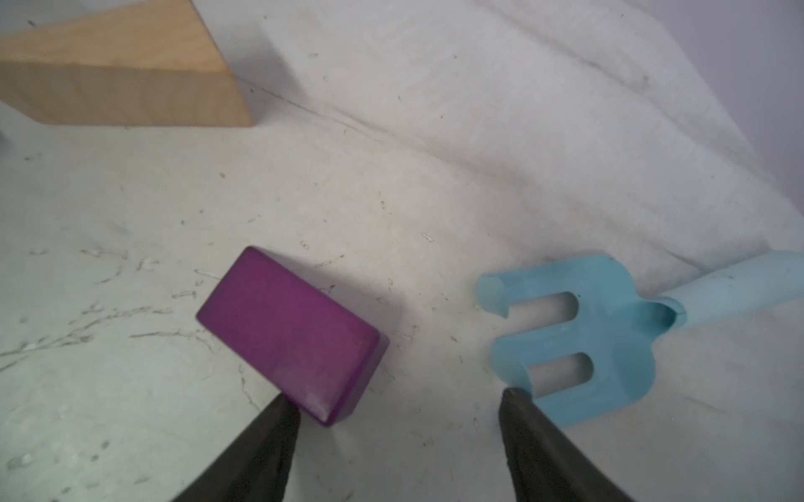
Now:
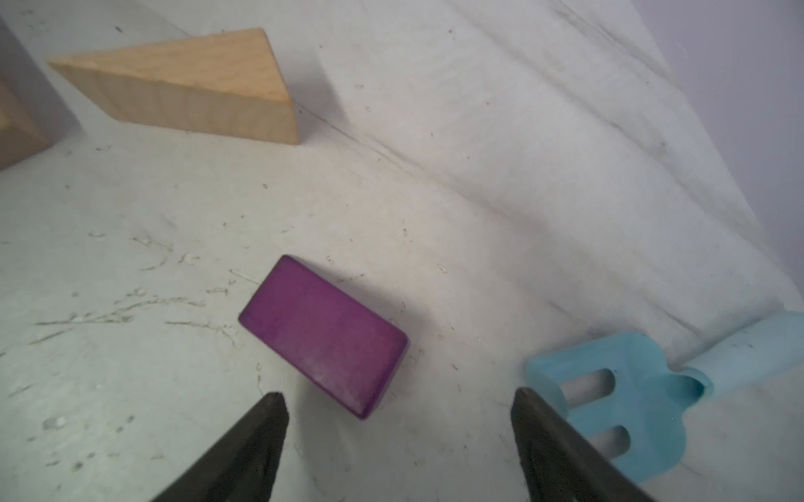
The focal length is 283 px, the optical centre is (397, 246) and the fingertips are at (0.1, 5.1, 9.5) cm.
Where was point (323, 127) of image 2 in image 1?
[278, 104]
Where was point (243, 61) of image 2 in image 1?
[168, 31]
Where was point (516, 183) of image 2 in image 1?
[496, 138]
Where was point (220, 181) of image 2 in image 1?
[172, 176]
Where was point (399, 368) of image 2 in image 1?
[383, 357]
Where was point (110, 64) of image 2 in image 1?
[9, 51]
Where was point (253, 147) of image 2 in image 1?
[204, 134]
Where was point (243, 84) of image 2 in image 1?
[170, 57]
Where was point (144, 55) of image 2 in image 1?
[48, 37]
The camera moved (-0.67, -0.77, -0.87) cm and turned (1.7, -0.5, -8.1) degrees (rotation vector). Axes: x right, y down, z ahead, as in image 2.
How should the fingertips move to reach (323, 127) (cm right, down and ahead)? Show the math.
Match in image 1: (278, 104)
Lens distortion: small
With the camera's turn undone = (278, 104) rotated by (-1.7, 0.5, 8.1) degrees = (303, 100)
Parallax in y = 100 - 127 = -27 px
Pixels from centre = 100 - 246 = -146 px
Depth = (focal length × move down - pixels from centre × move ahead) / parallax = (283 × (-0.77) - (-146) × (-0.87)) / (-27) = (-217.91 - 127.02) / (-27) = -344.93 / (-27) = 12.8 cm
Right of the camera ≈ -3.4 cm
Down from the camera ≈ -5.0 cm
From the fingertips = (right, down, depth) - fingertips = (-3.4, -5.0, 12.8) - (0.1, 5.1, 9.5) = (-3.5, -10.1, 3.3) cm
Is that point where the fingertips would close? no
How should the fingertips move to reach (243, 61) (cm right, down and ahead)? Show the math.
Match in image 1: (168, 31)
Lens distortion: small
With the camera's turn undone = (168, 31) rotated by (-1.7, 0.5, 8.1) degrees = (208, 16)
Parallax in y = 16 - 61 = -45 px
Pixels from centre = 16 - 246 = -230 px
Depth = (focal length × move down - pixels from centre × move ahead) / parallax = (283 × (-0.77) - (-230) × (-0.87)) / (-45) = (-217.91 - 200.1) / (-45) = -418.01 / (-45) = 9.3 cm
Right of the camera ≈ -5.1 cm
Down from the camera ≈ -5.7 cm
From the fingertips = (right, down, depth) - fingertips = (-5.1, -5.7, 9.3) - (0.1, 5.1, 9.5) = (-5.2, -10.8, -0.2) cm
Is that point where the fingertips would close? no
